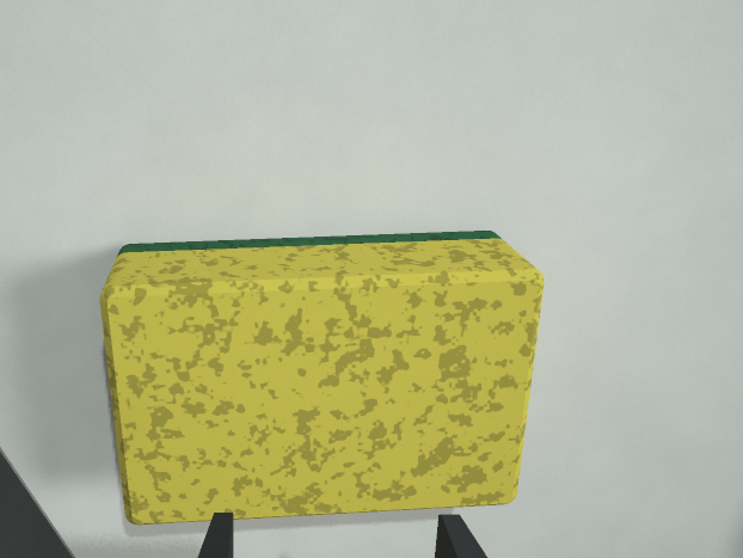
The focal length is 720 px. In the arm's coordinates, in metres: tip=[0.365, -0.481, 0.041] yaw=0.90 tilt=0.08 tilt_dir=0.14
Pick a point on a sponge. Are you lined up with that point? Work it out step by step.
Sponge: pixel (319, 374)
Spot straight below the gripper: (299, 360)
Offset right in the image: about 0.005 m
Offset up in the image: about -0.004 m
Image right, in the arm's axes = (cos(yaw), sin(yaw)) = (cos(0.90), sin(0.90)) = (0.622, 0.783)
Image up, in the arm's axes = (-sin(yaw), cos(yaw)) = (-0.783, 0.622)
Move = offset right * image right + offset up * image up = 0.005 * (0.622, 0.783) + (-0.004) * (-0.783, 0.622) = (0.006, 0.001) m
Goal = tip + move = (0.365, -0.481) + (0.006, 0.001) = (0.371, -0.480) m
Distance to move = sqrt(0.006^2 + 0.001^2) = 0.006 m
Lined up (within 0.02 m)? 0.006 < 0.02, so yes
